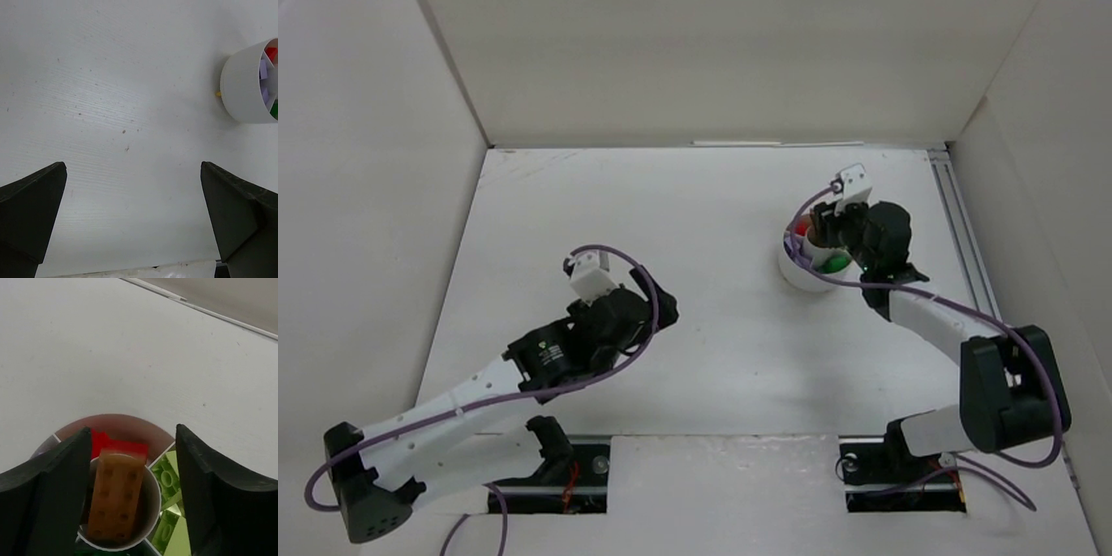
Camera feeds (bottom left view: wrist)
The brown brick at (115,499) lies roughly 0.056m from the fingertips.
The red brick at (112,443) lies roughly 0.081m from the fingertips.
